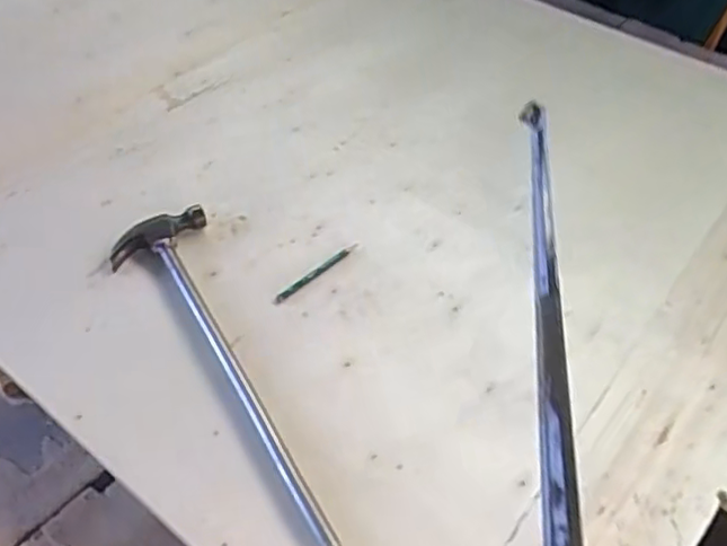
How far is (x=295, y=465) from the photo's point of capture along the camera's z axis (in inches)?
22.20

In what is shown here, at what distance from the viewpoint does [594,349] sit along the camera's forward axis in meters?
0.67

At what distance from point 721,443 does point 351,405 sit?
0.31 m

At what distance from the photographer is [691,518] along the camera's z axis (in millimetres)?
567

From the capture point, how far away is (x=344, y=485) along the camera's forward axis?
0.56 meters

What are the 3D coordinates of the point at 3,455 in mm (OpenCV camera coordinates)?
(-328, 166, 638)

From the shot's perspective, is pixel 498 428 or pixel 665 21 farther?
pixel 665 21

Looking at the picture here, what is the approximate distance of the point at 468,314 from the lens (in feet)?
2.26

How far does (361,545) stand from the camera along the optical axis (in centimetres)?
53.0

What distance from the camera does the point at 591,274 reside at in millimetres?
743

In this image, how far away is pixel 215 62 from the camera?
976 mm

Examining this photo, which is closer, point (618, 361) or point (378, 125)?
point (618, 361)

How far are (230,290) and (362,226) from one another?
16.4cm

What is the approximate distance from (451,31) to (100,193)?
2.185ft

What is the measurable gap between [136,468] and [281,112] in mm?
484

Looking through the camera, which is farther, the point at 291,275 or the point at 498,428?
the point at 291,275

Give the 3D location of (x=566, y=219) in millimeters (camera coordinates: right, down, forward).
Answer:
(226, -60, 823)

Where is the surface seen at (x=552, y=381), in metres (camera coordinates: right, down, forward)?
(0.099, 0.057, 0.386)

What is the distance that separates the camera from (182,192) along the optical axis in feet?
2.45

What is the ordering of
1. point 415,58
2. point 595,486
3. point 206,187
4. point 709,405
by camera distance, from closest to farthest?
1. point 595,486
2. point 709,405
3. point 206,187
4. point 415,58

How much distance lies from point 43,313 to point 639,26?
1207 millimetres

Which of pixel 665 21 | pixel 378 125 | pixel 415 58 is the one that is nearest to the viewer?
pixel 378 125

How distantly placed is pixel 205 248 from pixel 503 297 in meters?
0.29
